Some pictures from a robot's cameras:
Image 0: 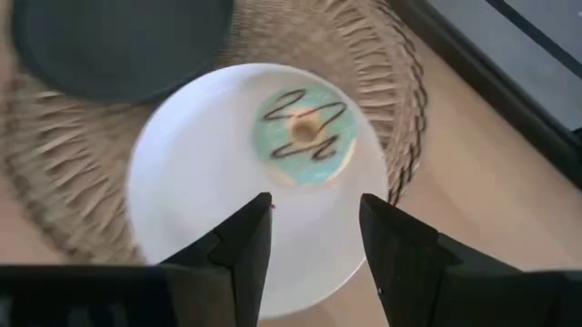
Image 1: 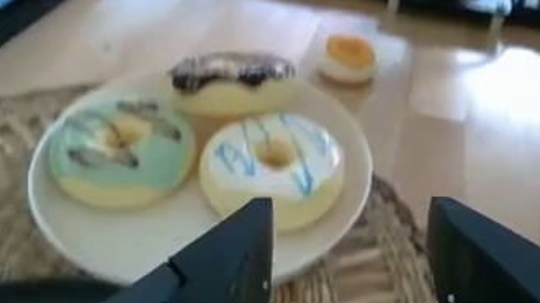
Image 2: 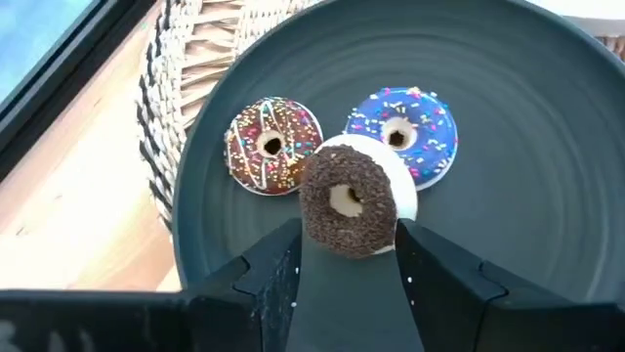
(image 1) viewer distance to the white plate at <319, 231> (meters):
0.285
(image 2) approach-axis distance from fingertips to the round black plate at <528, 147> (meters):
0.042
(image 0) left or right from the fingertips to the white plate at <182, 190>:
left
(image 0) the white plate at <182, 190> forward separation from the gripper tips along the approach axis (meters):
0.118
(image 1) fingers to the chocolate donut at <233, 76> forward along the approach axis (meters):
0.209
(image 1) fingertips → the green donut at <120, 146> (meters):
0.231
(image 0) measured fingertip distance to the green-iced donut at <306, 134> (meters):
0.128
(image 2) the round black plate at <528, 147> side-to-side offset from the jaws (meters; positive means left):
-0.086
